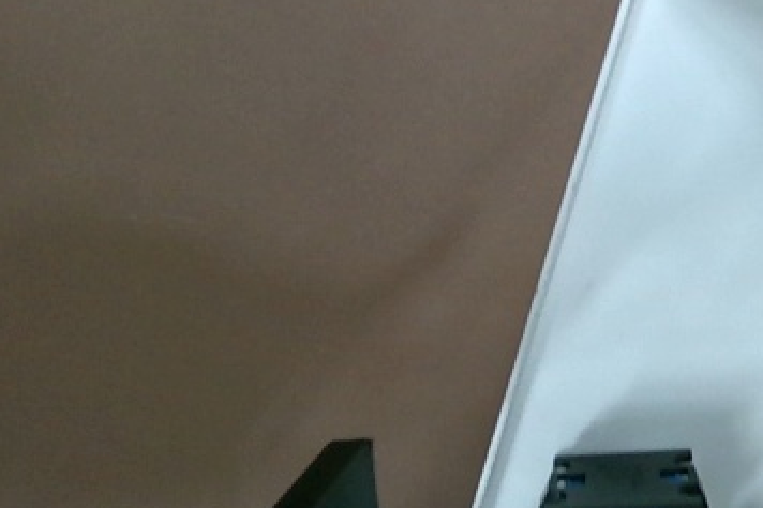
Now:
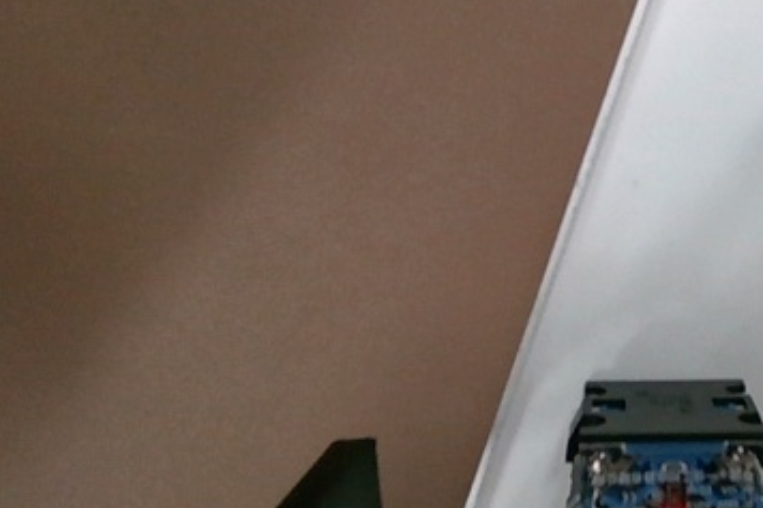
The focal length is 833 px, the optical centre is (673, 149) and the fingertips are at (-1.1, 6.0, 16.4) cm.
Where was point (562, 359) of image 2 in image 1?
[534, 432]
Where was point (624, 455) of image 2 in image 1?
out of view
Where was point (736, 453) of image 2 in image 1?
out of view
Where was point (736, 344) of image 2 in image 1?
[682, 418]
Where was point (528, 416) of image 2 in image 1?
[508, 480]
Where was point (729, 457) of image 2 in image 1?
out of view
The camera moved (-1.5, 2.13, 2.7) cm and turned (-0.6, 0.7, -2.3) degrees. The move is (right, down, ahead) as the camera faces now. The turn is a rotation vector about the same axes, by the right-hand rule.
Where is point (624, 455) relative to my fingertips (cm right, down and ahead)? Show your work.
Same point in image 1: out of view, so can't triangulate
Depth ≈ 14.5 cm
Right of the camera = (x − centre x) × depth ÷ focal length = (624 − 673) × 14.5 ÷ 833 = -0.9 cm
Down from the camera = (y − centre y) × depth ÷ focal length = (455 − 149) × 14.5 ÷ 833 = 5.3 cm
From the fingertips = (right, down, depth) − fingertips = (-0.9, 5.3, 14.5) − (-1.1, 6.0, 16.4) = (0.2, -0.7, -1.9) cm
Between the fingers? yes
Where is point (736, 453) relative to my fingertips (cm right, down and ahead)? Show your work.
Same point in image 1: out of view, so can't triangulate
Depth ≈ 14.7 cm
Right of the camera = (x − centre x) × depth ÷ focal length = (736 − 673) × 14.7 ÷ 833 = 1.1 cm
Down from the camera = (y − centre y) × depth ÷ focal length = (453 − 149) × 14.7 ÷ 833 = 5.4 cm
From the fingertips = (right, down, depth) − fingertips = (1.1, 5.4, 14.7) − (-1.1, 6.0, 16.4) = (2.2, -0.6, -1.7) cm
Between the fingers? maybe
